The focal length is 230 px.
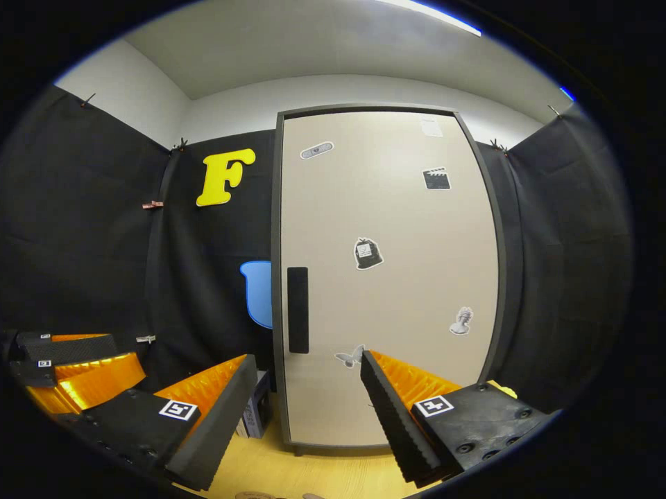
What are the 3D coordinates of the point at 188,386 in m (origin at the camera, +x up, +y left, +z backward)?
(-0.081, 0.071, -0.075)

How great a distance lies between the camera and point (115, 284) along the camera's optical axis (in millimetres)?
558

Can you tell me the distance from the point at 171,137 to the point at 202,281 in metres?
1.187

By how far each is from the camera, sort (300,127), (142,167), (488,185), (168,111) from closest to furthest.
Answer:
1. (488,185)
2. (300,127)
3. (142,167)
4. (168,111)

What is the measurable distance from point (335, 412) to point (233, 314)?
2.106 feet

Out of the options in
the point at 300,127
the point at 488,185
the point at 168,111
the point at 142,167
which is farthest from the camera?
the point at 168,111

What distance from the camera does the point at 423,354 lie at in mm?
287

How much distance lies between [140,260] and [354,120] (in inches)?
40.24

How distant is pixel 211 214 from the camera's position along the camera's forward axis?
0.835m

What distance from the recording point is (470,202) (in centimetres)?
29.9

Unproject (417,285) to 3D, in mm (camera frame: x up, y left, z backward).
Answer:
(-59, -123, -303)

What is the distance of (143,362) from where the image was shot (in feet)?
1.973

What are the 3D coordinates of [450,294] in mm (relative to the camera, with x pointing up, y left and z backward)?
(-73, -177, -293)

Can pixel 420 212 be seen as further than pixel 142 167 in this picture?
No

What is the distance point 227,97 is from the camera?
1.120 m

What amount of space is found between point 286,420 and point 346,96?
170.0cm

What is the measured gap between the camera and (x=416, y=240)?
31.1cm

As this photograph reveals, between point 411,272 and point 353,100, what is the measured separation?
4.434ft

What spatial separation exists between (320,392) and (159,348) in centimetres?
92.4

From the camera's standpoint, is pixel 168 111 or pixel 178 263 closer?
pixel 178 263

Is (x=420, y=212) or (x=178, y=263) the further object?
(x=178, y=263)

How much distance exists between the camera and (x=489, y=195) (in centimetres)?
29.0

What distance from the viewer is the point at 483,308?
277mm
